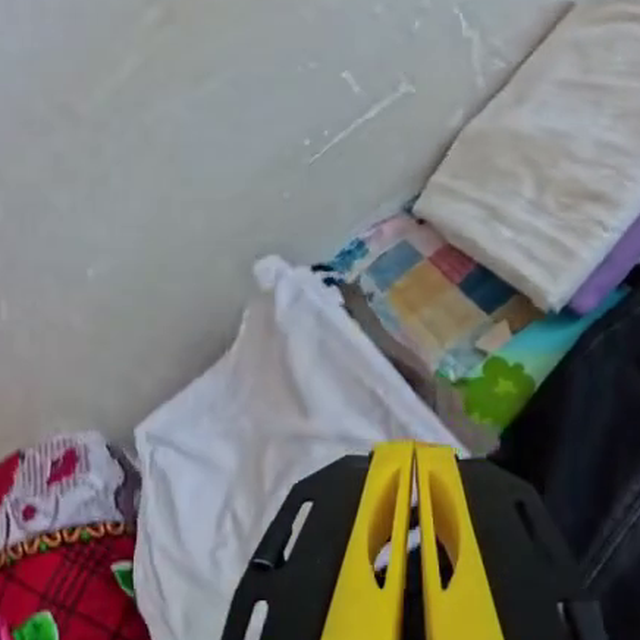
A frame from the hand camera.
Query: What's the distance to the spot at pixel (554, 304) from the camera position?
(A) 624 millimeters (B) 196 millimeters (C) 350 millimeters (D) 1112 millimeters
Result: (C) 350 millimeters
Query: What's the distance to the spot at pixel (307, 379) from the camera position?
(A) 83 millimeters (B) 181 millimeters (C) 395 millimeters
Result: (C) 395 millimeters
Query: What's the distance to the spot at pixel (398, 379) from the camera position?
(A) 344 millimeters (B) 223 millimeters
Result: (A) 344 millimeters
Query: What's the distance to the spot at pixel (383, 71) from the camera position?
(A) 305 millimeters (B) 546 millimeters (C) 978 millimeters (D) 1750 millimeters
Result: (B) 546 millimeters
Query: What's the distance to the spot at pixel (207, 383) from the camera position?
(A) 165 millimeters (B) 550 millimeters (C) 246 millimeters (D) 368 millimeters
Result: (B) 550 millimeters
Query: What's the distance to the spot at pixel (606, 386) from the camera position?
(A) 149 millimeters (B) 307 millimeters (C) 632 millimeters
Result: (B) 307 millimeters
